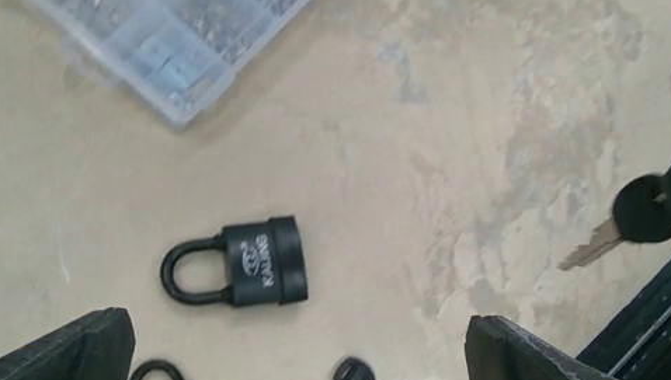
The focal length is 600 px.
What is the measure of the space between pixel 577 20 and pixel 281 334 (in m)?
0.412

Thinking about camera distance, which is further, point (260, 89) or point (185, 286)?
point (260, 89)

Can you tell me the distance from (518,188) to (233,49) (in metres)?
0.255

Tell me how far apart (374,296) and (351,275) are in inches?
0.87

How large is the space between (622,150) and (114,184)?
43.6 cm

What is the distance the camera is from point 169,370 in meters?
0.354

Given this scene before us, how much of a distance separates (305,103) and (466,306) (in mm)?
193

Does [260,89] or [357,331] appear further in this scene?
[260,89]

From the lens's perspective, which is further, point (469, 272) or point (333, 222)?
point (469, 272)

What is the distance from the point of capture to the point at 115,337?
134 millimetres

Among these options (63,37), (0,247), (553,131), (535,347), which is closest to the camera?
(535,347)

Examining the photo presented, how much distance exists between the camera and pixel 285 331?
393mm

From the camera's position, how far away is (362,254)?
16.92 inches

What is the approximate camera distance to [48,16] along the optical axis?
0.364 metres

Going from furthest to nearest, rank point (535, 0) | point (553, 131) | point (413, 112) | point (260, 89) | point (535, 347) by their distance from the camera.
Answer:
point (535, 0), point (553, 131), point (413, 112), point (260, 89), point (535, 347)

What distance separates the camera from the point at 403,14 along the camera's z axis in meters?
0.505

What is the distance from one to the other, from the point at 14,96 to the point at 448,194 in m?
0.309

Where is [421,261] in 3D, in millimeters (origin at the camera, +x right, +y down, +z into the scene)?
(64, 53, 445)

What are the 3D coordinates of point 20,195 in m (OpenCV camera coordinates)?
(-0.190, 0.004, 0.361)

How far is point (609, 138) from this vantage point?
550mm

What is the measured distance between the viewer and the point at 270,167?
16.69 inches

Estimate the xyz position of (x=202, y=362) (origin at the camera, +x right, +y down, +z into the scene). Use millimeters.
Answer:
(-83, 108, 369)

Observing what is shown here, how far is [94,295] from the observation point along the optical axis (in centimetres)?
35.8
